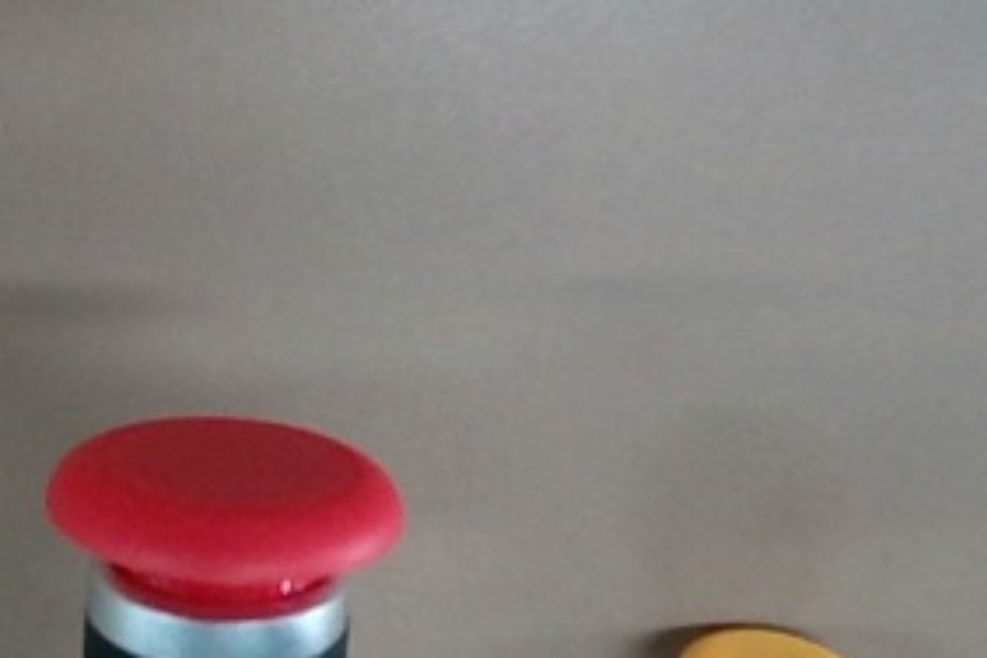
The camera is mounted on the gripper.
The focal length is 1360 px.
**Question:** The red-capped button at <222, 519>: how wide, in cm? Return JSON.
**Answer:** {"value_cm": 3.6}

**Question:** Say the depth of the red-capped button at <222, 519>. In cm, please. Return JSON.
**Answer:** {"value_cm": 13.4}

